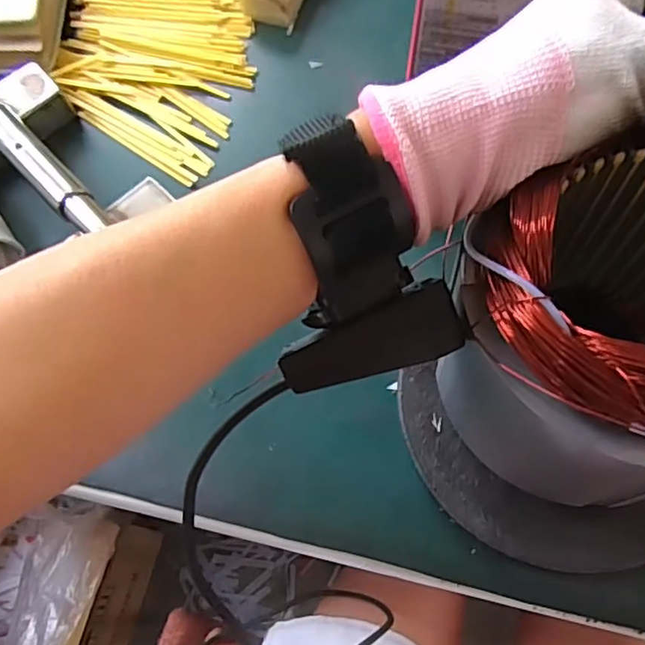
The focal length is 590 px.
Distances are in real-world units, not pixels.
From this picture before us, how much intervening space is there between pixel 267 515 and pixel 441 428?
0.381 ft

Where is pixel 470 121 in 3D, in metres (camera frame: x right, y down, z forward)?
(0.047, -0.061, 0.191)

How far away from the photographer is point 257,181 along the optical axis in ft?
0.612

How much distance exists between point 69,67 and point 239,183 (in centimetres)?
37.2

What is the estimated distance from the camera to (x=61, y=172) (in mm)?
401

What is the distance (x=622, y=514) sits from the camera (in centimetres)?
30.8

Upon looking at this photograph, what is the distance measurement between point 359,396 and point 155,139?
0.247m

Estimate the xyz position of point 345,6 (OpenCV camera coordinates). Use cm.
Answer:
(2.1, -24.1, 49.7)

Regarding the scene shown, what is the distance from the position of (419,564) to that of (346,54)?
14.85 inches

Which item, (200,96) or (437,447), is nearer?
(437,447)

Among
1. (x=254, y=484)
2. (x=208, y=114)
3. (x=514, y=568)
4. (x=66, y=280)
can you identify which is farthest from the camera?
(x=208, y=114)

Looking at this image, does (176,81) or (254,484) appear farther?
(176,81)

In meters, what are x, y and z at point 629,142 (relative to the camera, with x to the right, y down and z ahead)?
(0.128, -0.072, 0.247)

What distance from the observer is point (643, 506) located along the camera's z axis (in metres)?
0.308

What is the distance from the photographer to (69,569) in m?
0.612

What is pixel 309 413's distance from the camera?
1.153ft

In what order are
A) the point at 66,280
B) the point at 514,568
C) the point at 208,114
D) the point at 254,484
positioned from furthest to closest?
the point at 208,114 > the point at 254,484 > the point at 514,568 > the point at 66,280

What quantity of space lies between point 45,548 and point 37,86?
466 mm

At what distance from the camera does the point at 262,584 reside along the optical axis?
0.977m

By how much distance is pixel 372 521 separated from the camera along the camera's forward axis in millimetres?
332

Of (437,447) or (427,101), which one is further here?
(437,447)

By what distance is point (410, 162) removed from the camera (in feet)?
0.617

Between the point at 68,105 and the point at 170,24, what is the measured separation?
0.338ft
